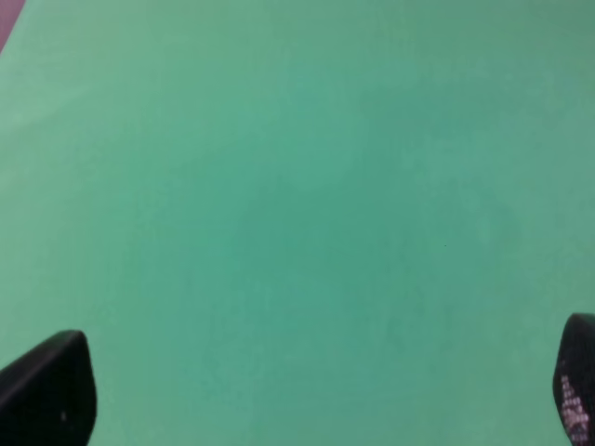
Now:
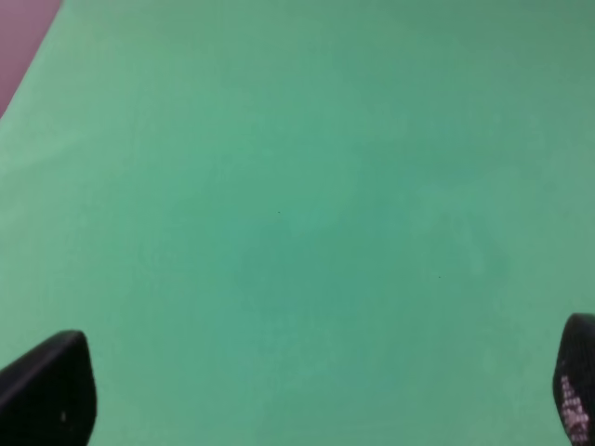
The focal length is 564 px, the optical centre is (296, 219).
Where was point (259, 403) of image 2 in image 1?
[260, 375]
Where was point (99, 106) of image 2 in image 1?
[91, 65]
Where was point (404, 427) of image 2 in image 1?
[407, 400]
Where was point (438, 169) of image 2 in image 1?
[446, 133]
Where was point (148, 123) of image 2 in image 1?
[143, 83]
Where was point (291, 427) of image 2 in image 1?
[292, 399]
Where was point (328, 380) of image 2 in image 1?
[330, 352]
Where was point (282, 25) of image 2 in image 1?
out of view
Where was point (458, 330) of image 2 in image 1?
[463, 301]
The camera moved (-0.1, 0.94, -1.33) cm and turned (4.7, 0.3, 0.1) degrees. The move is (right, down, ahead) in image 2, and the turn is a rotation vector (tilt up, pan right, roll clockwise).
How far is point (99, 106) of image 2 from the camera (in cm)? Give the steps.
Match in image 1: (91, 65)
Lens distortion: small
Without the rotation = (91, 65) rotated by (-4.7, -0.3, -0.1) degrees = (91, 114)
Shift in x = 91 - 99 = -8 px, too small to triangulate
Depth ≈ 45.0 cm
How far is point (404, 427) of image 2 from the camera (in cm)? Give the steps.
Match in image 1: (407, 400)
Lens distortion: small
Without the rotation = (407, 400) rotated by (-4.7, -0.3, -0.1) degrees = (408, 452)
Shift in y = 452 - 427 = 25 px
Pixels from centre = 452 - 219 = 233 px
Depth = (focal length * move down - pixels from centre * move ahead) / shift = (564 * 0.94 - 233 * (-1.33)) / 25 = (530.16 - (-309.89)) / 25 = 840.05 / 25 = 33.6 cm
